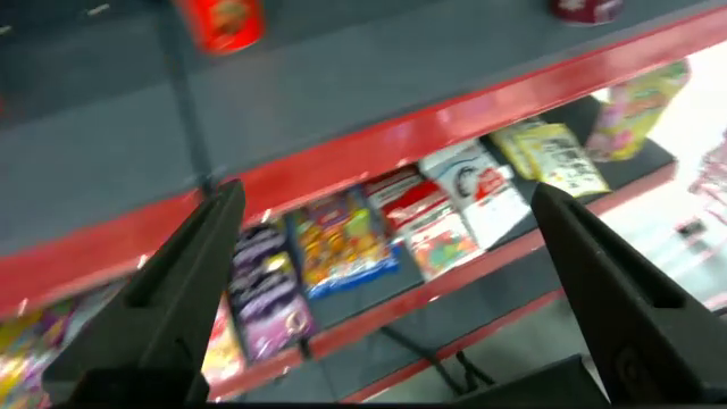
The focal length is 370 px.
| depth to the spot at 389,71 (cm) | 33.4 |
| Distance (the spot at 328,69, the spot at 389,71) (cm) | 5.6 |
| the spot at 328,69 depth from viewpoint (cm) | 34.1 |
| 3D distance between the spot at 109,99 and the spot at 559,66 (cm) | 41.5 |
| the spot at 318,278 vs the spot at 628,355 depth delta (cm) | 54.8 |
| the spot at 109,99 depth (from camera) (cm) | 33.7 |
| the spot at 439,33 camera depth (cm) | 36.5 |
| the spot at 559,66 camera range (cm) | 33.7 |
